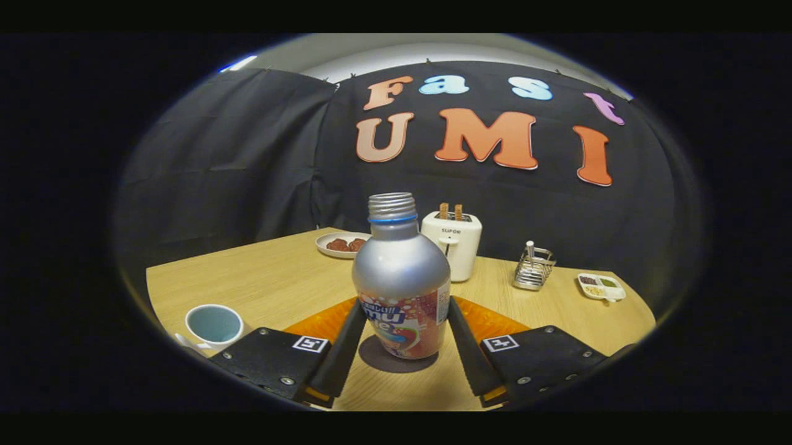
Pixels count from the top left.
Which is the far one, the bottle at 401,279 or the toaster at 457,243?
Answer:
the toaster
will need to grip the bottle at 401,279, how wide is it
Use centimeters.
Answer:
5.8 cm
